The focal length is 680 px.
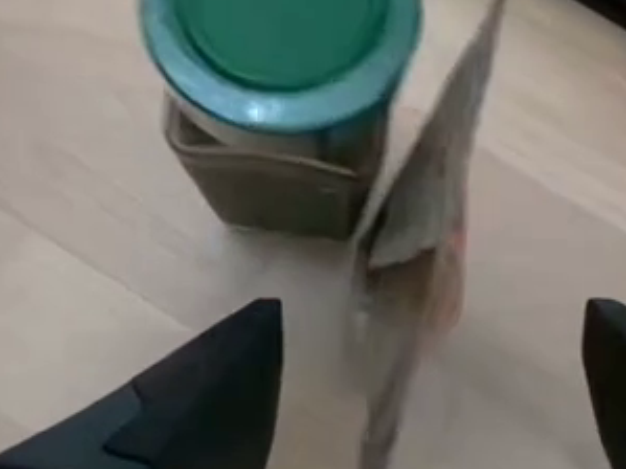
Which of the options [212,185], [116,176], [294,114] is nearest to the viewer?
[294,114]

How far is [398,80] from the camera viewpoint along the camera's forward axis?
105mm

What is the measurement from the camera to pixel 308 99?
102 millimetres

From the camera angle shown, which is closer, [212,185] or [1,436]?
[212,185]

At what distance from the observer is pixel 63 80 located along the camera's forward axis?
21.4 cm

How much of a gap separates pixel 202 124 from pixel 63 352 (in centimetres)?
11.7

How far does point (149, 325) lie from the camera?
0.661ft

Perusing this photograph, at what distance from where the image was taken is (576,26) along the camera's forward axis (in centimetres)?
21.5

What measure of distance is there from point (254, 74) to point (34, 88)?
13.6 centimetres

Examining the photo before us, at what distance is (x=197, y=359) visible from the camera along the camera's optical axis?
84 millimetres

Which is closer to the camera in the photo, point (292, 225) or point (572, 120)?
point (292, 225)

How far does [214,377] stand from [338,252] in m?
0.128

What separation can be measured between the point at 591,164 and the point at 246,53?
14.3cm

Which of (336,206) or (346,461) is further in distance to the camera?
(346,461)

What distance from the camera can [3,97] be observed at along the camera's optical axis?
214mm

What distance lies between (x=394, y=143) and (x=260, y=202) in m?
0.064

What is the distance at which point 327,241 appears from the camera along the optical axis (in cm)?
20.4

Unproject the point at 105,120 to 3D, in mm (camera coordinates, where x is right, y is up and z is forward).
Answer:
(-63, 35, 212)

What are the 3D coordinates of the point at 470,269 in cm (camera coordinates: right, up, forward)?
(4.8, -1.0, 20.3)

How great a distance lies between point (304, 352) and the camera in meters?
0.199

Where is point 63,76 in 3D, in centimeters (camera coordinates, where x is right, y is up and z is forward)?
(-7.6, 4.9, 21.5)

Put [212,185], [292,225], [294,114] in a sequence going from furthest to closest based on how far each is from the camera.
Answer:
[292,225] > [212,185] > [294,114]

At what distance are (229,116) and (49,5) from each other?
14.7 cm
